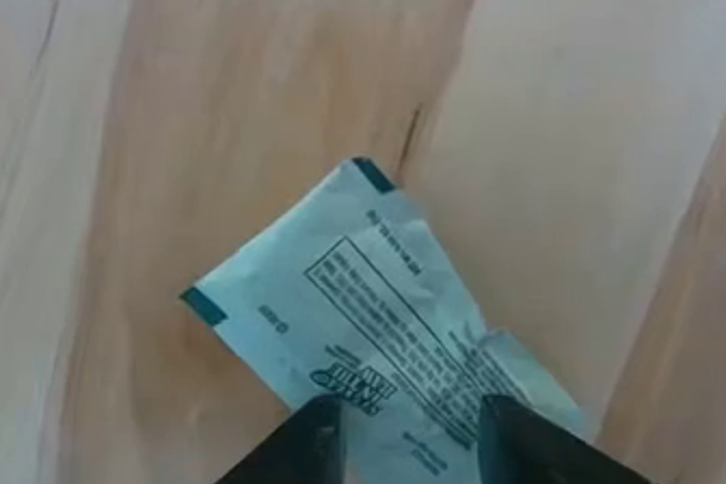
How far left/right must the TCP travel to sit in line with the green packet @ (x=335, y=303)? 1.2 cm left
